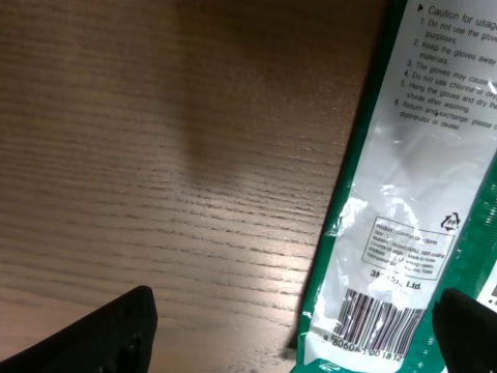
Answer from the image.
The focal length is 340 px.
1. Give your best guess for how wide the barcode at pixel [377, 326] is. [millimeters] Number only.
34
